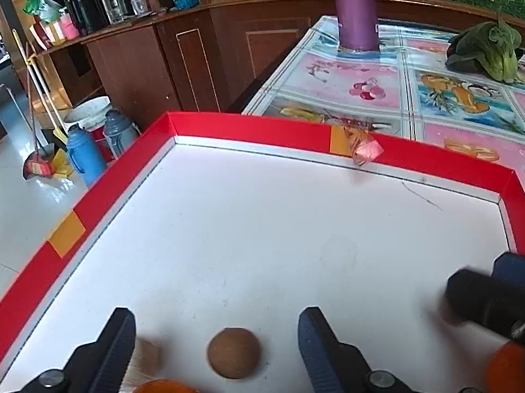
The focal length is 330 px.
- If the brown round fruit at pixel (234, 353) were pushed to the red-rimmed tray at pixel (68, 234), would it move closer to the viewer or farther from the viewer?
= farther
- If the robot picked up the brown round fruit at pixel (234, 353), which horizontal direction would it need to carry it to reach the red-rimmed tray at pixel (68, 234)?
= left
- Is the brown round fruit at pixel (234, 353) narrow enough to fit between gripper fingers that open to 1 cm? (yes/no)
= No
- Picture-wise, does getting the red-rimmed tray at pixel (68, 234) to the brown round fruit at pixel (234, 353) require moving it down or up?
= down
